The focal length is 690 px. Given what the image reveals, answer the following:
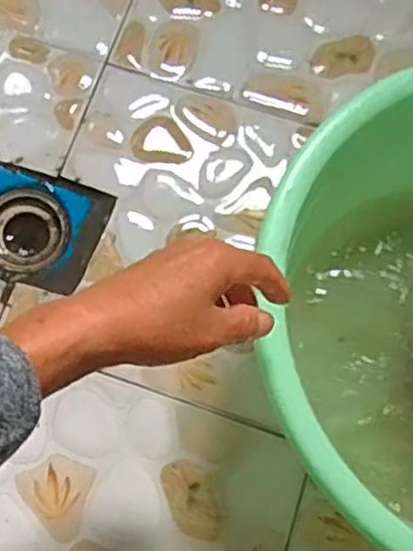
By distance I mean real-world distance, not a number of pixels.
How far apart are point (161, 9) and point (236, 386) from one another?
40.4cm

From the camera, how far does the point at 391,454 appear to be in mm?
584

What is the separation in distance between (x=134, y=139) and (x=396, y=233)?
0.260m

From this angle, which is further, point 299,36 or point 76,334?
point 299,36

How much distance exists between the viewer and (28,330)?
30.0 cm

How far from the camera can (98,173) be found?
0.669 metres

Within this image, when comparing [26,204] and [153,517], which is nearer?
[153,517]

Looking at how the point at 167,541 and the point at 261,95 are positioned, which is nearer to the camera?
the point at 167,541

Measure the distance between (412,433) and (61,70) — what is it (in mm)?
480

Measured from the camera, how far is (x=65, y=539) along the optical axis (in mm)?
556

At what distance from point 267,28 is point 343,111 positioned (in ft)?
0.842

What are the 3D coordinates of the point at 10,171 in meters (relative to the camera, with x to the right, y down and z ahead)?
(-0.193, -0.102, 0.662)

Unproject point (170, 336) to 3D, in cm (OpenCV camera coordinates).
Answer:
(-1.8, 3.0, 33.2)

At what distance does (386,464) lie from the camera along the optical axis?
1.904 ft

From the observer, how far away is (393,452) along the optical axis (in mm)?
584

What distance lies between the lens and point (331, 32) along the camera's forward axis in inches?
29.98

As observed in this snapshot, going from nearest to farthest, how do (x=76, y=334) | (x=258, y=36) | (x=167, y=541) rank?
(x=76, y=334), (x=167, y=541), (x=258, y=36)

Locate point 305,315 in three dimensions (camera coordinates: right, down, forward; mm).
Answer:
(84, 37, 622)

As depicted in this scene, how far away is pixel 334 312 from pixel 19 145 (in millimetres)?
339

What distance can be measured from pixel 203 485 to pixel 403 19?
524 millimetres

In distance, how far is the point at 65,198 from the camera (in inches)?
26.13

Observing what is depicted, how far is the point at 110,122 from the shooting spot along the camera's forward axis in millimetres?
695

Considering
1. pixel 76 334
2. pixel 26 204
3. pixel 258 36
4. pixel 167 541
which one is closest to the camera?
pixel 76 334
